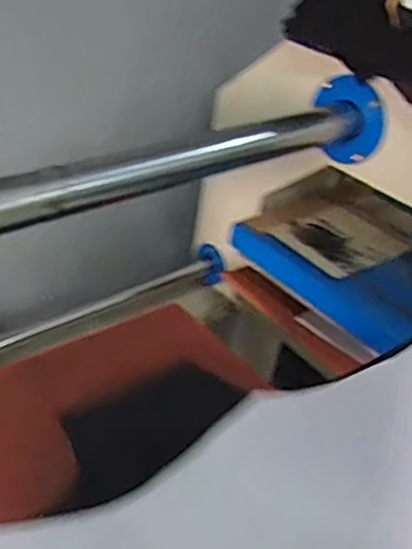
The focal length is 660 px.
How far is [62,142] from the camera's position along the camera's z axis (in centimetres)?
132.4

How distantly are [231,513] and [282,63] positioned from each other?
671 millimetres

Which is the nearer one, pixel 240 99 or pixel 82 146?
pixel 240 99

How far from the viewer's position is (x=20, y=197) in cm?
55.8

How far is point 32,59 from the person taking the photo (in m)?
1.270

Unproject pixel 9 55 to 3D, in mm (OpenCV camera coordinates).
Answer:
(-392, -437, 1265)

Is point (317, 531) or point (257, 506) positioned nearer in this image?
point (317, 531)

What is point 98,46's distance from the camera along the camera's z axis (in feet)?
4.156

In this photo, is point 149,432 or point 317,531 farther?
point 149,432

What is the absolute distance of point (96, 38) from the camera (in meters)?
1.264

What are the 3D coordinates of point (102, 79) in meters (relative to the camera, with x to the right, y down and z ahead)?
(-0.206, -0.389, 1.276)

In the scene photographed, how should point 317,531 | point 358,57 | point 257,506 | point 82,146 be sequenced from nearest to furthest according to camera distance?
point 317,531 → point 257,506 → point 358,57 → point 82,146

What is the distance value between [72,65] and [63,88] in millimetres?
49

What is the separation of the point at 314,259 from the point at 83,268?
0.481 meters

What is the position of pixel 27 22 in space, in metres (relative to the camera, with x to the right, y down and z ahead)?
(-0.353, -0.497, 1.247)

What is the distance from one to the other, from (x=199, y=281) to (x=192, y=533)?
77.7cm

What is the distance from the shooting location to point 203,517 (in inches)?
18.71

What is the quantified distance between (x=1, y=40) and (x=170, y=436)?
0.890m

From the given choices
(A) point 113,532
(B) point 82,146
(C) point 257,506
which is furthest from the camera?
(B) point 82,146

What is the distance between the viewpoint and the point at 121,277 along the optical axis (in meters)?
1.226

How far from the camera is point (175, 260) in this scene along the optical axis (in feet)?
4.001

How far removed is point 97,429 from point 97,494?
0.225 feet

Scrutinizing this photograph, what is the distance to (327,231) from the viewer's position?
987 millimetres
